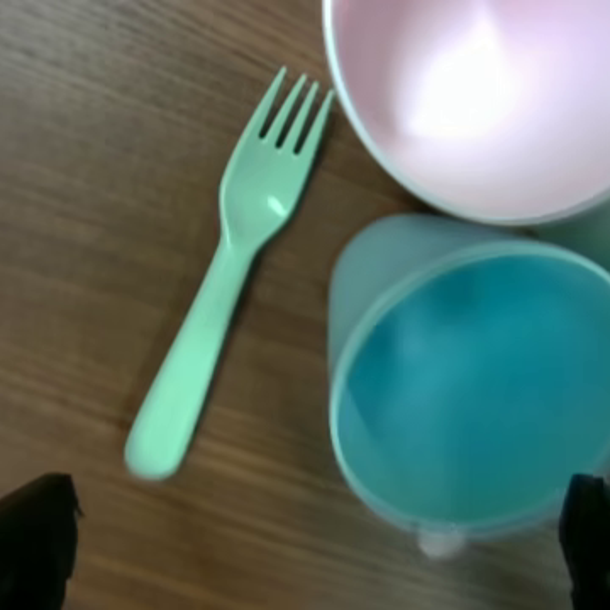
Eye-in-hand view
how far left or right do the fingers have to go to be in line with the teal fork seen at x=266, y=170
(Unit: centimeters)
left: 1.8 centimeters
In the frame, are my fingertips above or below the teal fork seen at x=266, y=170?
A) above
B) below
B
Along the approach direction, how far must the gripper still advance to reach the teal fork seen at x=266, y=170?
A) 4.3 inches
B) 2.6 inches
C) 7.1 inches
A
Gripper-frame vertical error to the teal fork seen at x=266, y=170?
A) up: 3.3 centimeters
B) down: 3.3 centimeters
A
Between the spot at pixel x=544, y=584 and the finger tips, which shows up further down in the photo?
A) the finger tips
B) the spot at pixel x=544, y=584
B
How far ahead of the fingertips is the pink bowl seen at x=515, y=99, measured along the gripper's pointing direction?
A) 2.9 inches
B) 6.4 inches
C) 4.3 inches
C
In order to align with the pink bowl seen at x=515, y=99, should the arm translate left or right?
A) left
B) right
B
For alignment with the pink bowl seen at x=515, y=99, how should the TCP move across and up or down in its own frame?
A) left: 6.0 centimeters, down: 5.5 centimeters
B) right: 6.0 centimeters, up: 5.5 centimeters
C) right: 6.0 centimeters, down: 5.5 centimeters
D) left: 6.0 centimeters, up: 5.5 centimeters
B
